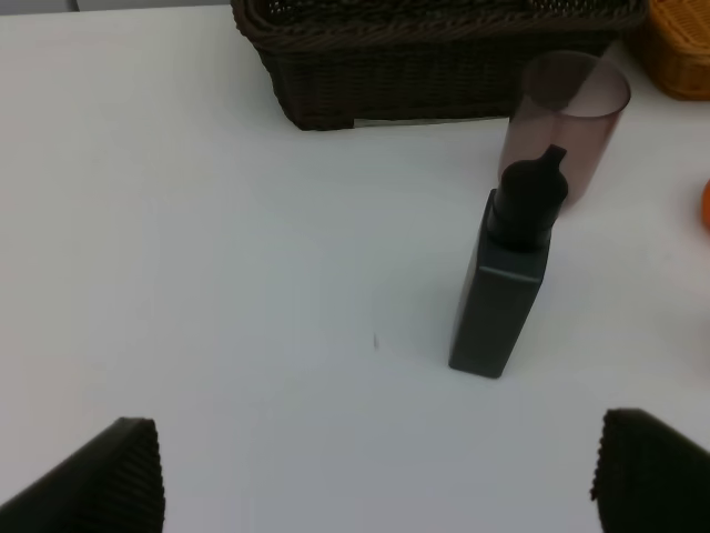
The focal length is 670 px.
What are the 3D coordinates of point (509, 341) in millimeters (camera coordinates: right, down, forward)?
(81, 39, 370)

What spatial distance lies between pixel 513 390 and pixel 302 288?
0.149m

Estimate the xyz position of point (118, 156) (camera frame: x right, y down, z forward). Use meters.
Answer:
(-0.182, -0.085, 0.508)

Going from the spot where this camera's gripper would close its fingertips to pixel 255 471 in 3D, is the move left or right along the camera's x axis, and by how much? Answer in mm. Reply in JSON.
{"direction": "left", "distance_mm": 61}

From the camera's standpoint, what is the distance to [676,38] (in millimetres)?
536

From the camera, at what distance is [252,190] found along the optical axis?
495mm

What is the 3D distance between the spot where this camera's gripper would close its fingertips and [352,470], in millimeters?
262

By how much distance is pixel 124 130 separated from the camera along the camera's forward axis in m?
0.525

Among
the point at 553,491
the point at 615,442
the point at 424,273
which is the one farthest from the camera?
the point at 424,273

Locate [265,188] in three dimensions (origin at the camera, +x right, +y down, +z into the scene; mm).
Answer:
(-71, -60, 497)

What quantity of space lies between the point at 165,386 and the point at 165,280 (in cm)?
7.8

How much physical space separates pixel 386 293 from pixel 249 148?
0.554ft

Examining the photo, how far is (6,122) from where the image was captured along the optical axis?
1.714 feet

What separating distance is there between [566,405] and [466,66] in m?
0.246

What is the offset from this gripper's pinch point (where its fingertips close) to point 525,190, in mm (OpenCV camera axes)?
(73, -67, 190)

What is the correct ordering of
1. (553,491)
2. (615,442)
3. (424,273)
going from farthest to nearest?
(424,273)
(553,491)
(615,442)

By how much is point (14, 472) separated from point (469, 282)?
262mm

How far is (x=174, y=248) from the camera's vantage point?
45.9 centimetres

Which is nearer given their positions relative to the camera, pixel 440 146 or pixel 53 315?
pixel 53 315

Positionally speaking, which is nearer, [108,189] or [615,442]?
[615,442]

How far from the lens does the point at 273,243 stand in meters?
0.466

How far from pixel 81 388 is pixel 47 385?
0.78 inches

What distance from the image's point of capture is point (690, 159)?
53.9 cm

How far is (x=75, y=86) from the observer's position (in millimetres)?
552

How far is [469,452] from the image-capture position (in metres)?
0.382

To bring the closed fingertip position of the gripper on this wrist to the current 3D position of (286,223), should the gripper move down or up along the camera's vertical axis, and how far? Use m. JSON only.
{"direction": "up", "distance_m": 0.063}
